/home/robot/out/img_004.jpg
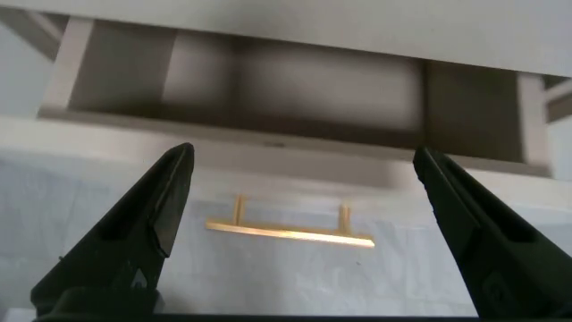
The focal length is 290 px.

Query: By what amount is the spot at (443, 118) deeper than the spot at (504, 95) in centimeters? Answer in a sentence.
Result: Depth difference is 9.6 cm.
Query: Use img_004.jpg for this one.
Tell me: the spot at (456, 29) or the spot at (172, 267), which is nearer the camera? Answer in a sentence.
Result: The spot at (456, 29) is closer.
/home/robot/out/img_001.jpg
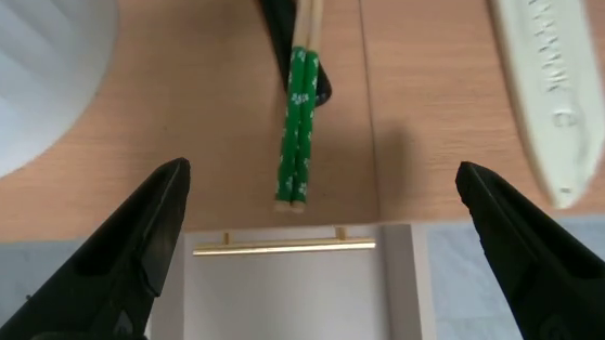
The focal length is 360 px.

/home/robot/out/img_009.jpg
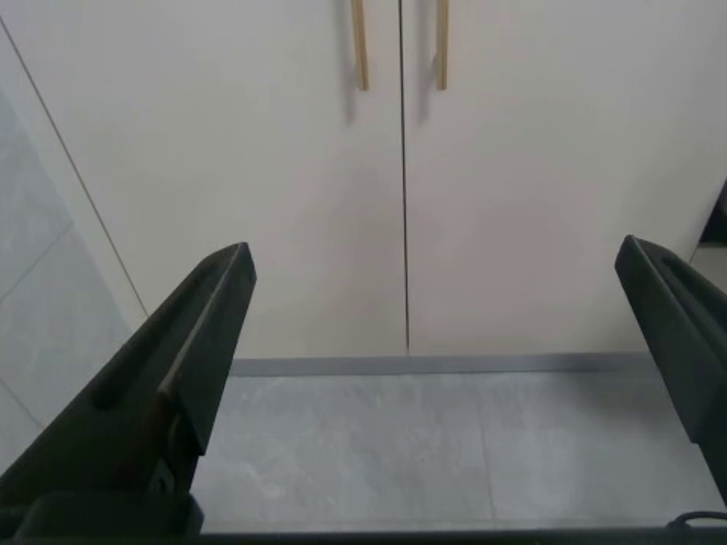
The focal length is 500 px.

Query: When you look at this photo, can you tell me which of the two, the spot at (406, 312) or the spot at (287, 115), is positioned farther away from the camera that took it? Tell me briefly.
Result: The spot at (406, 312).
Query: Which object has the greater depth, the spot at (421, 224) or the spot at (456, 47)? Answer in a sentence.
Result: It's the spot at (421, 224).
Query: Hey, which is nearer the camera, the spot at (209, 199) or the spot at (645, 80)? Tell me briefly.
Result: Going with the spot at (645, 80).
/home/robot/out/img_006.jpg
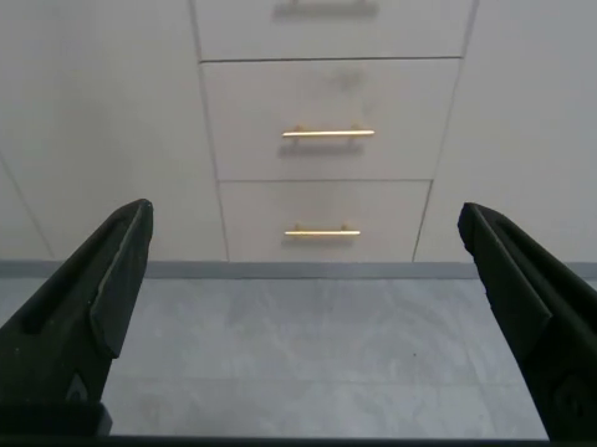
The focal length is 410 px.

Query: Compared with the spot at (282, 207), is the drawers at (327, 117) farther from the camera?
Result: no
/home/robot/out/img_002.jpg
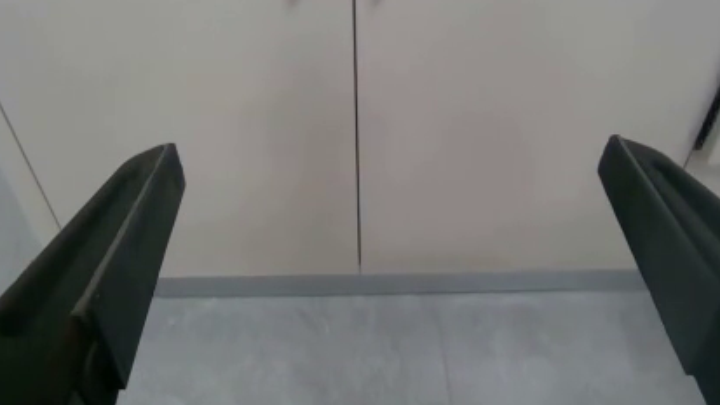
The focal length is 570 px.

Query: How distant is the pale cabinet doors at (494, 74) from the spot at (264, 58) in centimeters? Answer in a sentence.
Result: It comes to 24.9 cm.
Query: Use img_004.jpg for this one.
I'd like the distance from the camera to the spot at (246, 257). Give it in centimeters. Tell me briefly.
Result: Roughly 65.6 cm.
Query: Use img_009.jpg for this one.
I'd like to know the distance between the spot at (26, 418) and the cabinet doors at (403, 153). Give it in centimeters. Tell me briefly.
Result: Just about 54.3 cm.
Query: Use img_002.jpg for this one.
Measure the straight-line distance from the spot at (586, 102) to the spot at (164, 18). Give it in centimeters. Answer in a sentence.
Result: It's about 46.6 cm.
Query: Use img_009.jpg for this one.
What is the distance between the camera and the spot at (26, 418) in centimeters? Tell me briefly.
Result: Looks like 60.0 cm.
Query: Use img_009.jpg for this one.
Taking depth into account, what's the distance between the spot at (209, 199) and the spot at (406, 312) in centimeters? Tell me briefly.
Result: roughly 32.7 cm
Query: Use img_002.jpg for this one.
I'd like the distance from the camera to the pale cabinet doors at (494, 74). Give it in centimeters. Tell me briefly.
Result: Estimated at 61.9 cm.
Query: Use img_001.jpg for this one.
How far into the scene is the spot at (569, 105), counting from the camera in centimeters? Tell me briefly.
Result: Roughly 19.4 cm from the viewpoint.
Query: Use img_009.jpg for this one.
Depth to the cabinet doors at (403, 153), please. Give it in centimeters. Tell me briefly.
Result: About 59.7 cm from the camera.
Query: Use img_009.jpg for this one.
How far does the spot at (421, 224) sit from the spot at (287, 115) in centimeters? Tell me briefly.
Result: Roughly 21.8 cm.
